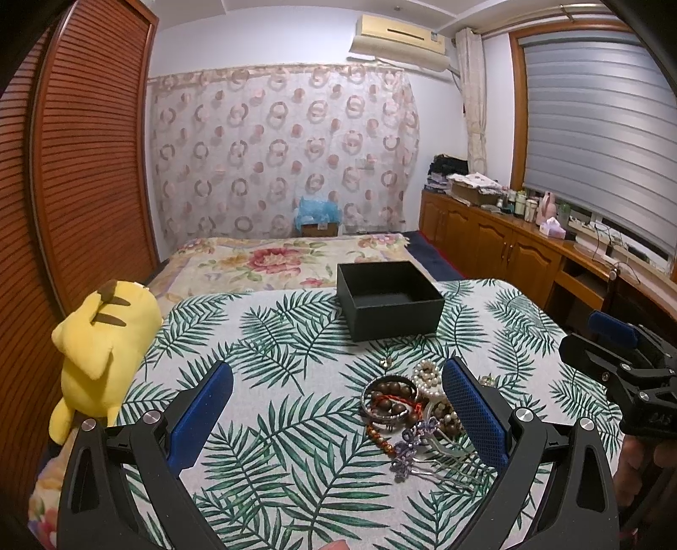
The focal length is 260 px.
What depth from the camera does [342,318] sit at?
1.267 ft

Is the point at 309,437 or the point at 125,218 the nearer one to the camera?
the point at 309,437

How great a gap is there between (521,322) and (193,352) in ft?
1.726

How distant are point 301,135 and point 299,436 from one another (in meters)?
2.143

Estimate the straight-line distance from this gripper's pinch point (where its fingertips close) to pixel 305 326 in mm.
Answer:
242

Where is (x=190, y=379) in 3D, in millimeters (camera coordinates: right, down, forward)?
(-178, 110, 264)

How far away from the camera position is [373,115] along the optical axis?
1.830m

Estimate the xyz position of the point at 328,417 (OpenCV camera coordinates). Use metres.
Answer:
(-0.010, 0.129, 0.239)

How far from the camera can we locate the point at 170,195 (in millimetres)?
1778

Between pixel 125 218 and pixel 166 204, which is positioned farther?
pixel 166 204

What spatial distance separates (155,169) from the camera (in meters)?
1.626

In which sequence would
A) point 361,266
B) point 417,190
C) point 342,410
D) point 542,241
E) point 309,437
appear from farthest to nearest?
point 417,190 → point 542,241 → point 361,266 → point 342,410 → point 309,437

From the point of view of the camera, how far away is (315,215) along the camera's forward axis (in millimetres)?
2084

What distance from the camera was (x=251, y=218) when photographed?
6.763 feet

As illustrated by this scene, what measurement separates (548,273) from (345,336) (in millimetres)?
1320

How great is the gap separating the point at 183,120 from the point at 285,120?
2.858ft

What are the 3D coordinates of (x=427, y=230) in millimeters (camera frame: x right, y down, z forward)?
(819, -535, 2263)

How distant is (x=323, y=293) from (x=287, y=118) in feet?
6.321

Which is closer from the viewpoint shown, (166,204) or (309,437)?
(309,437)

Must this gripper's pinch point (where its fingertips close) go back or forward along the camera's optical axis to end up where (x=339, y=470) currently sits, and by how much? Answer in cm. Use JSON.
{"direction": "forward", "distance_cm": 5.8}

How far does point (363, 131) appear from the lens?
74.47 inches

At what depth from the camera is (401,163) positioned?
6.769 feet

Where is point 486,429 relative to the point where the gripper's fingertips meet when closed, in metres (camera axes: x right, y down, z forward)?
(0.049, 0.011, -0.065)

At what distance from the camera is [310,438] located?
217mm

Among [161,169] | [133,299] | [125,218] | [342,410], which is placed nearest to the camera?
[342,410]

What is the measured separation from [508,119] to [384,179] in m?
1.265

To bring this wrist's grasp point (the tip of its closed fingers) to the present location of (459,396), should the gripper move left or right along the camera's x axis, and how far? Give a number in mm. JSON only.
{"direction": "right", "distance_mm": 49}
